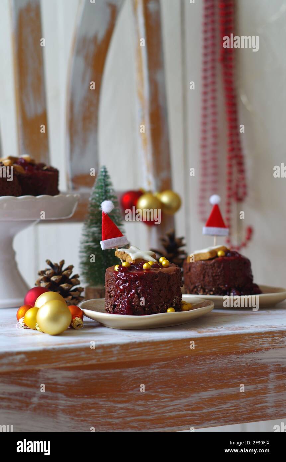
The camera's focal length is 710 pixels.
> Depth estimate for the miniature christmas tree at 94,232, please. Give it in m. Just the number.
0.869
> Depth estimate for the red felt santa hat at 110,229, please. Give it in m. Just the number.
0.731
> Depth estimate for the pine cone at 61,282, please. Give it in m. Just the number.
0.805
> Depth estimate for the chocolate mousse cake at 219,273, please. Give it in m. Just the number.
0.773
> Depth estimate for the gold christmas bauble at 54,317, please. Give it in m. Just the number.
0.661
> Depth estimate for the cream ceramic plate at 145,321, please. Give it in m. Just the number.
0.665
